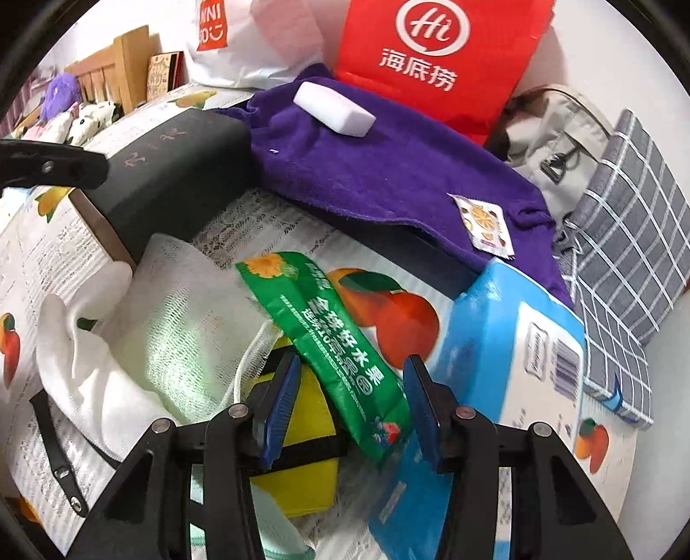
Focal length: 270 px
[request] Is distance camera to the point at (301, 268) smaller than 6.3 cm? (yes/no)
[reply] no
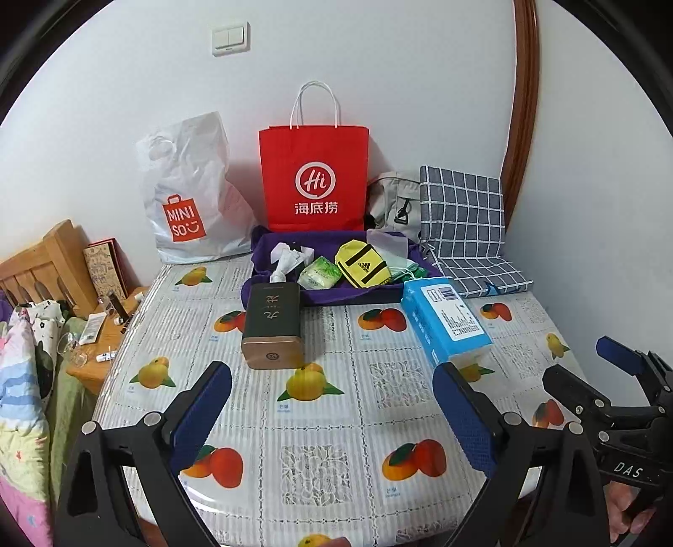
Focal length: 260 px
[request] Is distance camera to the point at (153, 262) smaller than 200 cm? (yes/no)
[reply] yes
